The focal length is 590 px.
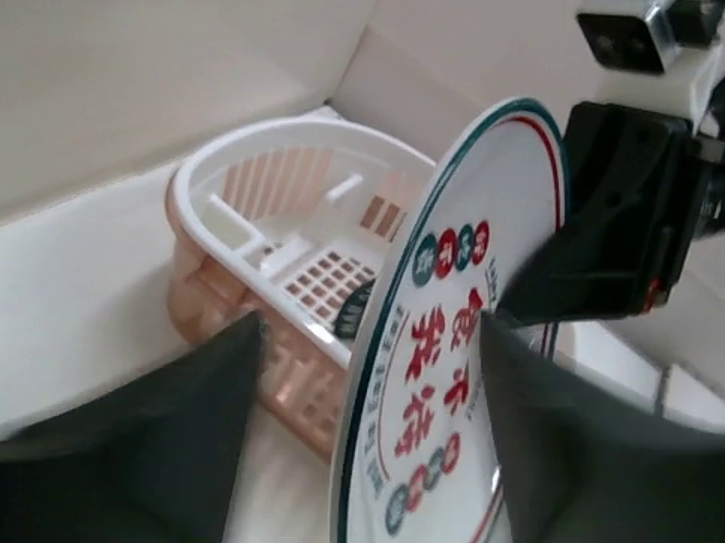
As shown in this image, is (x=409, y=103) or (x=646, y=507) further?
(x=409, y=103)

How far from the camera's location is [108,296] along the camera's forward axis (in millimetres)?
588

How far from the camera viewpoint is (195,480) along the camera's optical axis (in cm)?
9.3

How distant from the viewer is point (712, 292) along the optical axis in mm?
843

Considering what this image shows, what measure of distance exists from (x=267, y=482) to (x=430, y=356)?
1.211 feet

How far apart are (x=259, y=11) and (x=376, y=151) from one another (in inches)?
8.83

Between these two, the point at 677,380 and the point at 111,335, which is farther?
the point at 677,380

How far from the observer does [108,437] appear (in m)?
0.072

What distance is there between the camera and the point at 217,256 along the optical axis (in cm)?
45.8

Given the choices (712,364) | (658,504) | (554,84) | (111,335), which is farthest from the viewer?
(712,364)

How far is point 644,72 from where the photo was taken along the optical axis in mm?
278

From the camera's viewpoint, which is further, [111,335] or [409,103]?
[409,103]

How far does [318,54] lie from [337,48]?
0.175 feet

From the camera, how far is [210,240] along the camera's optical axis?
0.463 meters

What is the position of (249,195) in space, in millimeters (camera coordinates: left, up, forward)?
(123, 84, 644)

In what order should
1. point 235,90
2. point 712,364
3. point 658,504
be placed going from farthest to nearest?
point 712,364 > point 235,90 > point 658,504

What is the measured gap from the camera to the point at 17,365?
50.8cm

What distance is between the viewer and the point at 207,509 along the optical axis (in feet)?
0.324

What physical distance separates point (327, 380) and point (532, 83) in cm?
59.9

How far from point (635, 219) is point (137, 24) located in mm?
499

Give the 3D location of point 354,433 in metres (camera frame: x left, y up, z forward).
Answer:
(0.002, -0.043, 0.158)

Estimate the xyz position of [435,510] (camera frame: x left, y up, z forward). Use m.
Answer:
(-0.030, -0.099, 0.243)

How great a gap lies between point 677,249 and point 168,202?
0.377 metres
